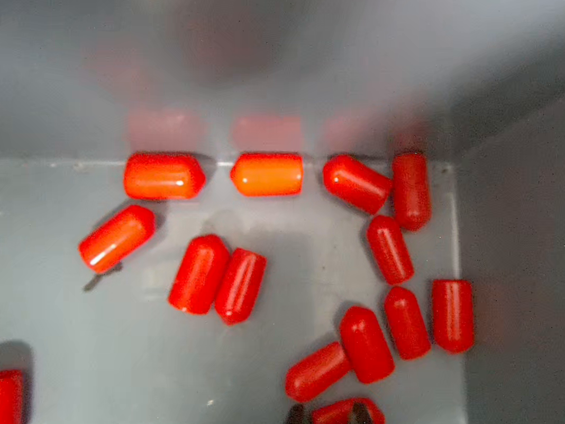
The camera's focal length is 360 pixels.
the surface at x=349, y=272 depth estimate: 105 mm.
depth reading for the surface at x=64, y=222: 106 mm.
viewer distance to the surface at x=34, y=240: 105 mm.
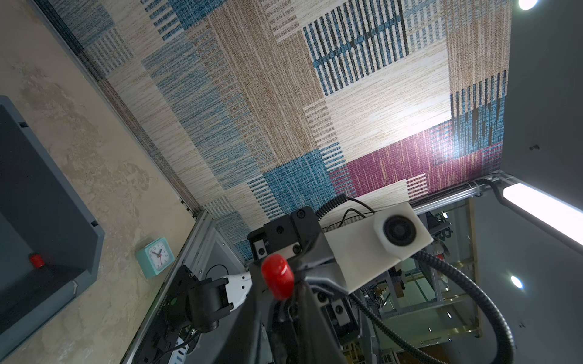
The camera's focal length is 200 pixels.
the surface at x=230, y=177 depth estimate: 646 mm.
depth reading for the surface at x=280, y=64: 501 mm.
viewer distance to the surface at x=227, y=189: 666 mm.
